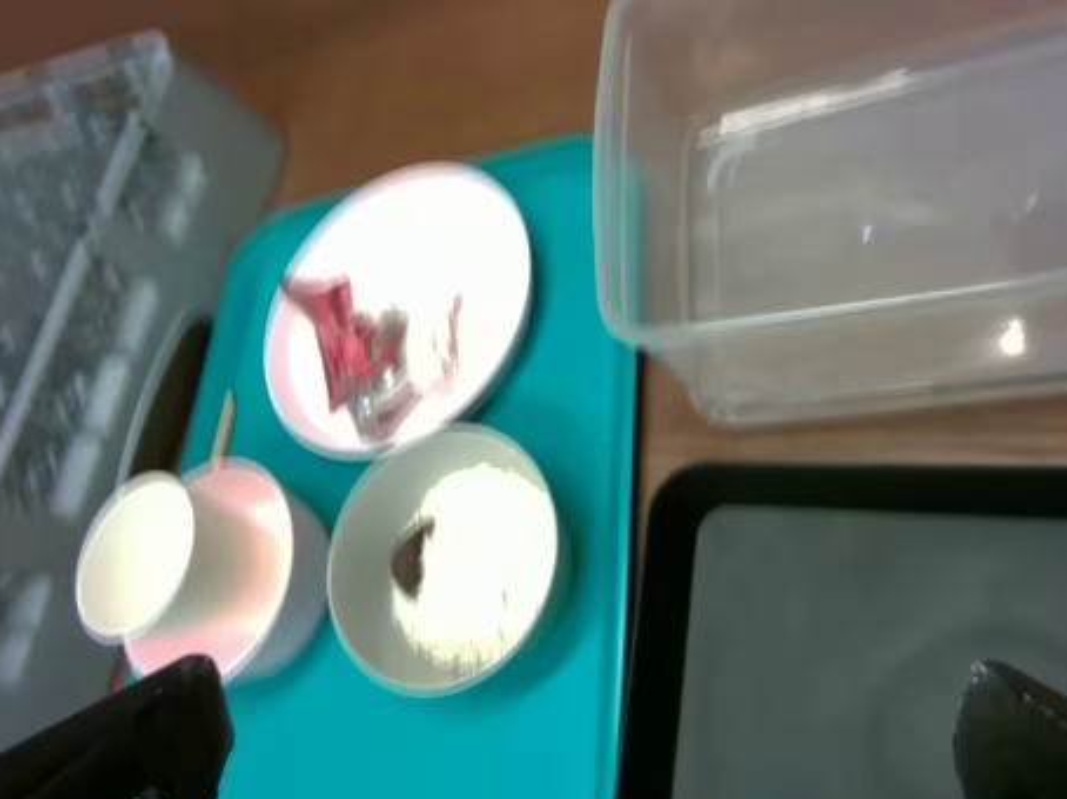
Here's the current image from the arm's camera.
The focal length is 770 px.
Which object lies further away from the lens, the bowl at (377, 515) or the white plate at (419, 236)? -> white plate
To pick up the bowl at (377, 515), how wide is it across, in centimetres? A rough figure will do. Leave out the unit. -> 12
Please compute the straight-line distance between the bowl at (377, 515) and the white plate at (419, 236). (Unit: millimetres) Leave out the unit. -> 190
